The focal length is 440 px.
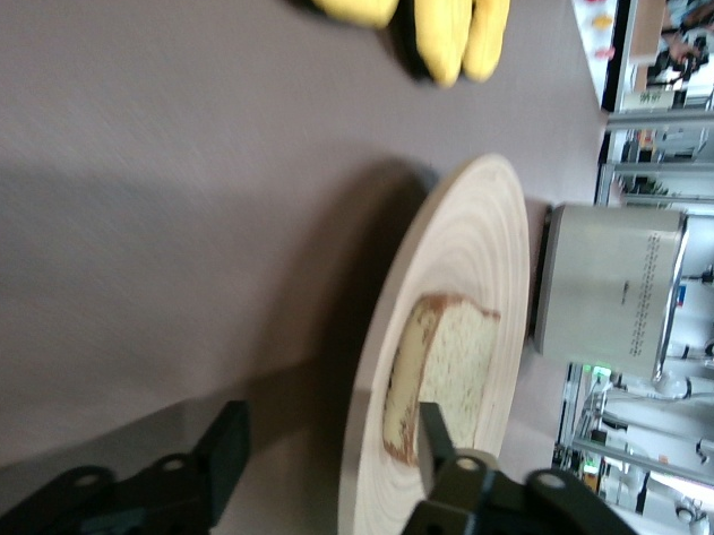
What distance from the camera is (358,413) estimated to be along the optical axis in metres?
0.166

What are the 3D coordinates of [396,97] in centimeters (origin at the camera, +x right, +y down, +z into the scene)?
(2.2, -9.5, 24.6)

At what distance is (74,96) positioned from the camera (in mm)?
111

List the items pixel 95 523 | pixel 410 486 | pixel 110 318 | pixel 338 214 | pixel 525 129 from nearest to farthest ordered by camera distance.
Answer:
pixel 95 523, pixel 110 318, pixel 338 214, pixel 410 486, pixel 525 129

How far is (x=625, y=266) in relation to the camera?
602mm

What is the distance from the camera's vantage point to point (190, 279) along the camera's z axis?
0.483ft

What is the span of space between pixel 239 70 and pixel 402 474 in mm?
233

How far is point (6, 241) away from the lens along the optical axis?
10.3 centimetres

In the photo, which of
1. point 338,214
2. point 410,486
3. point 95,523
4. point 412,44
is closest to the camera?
point 95,523

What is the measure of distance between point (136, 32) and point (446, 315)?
0.580 feet

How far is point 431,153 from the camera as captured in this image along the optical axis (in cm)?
29.5

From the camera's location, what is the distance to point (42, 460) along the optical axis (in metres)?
0.115

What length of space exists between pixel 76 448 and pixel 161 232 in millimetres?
66

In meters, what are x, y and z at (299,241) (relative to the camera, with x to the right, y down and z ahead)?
(-0.025, -0.011, 0.192)

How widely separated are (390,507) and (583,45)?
84.9 centimetres

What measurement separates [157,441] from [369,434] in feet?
0.255

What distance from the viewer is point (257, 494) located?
0.618ft

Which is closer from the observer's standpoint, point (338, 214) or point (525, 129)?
point (338, 214)

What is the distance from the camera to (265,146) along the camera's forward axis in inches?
6.63

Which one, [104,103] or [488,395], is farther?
[488,395]

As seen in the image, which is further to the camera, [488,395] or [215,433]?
[488,395]

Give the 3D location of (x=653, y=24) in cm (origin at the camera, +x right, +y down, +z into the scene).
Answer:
(115.6, -94.8, 170.1)

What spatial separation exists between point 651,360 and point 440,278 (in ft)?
1.591
